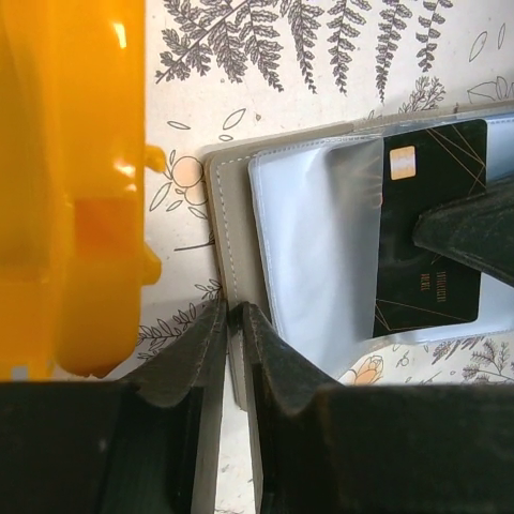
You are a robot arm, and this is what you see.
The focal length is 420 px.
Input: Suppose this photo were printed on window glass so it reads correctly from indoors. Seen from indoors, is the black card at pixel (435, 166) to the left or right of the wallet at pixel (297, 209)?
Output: Right.
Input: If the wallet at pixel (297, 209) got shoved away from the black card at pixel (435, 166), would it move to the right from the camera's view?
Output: No.
